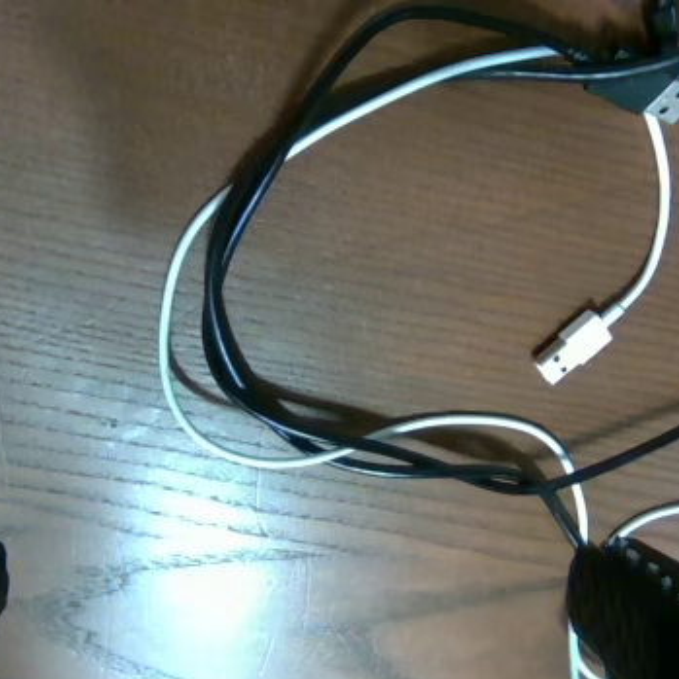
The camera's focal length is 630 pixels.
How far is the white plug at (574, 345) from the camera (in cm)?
20.7
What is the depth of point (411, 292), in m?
0.20
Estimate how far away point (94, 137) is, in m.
0.18
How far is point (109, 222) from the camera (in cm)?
18.4
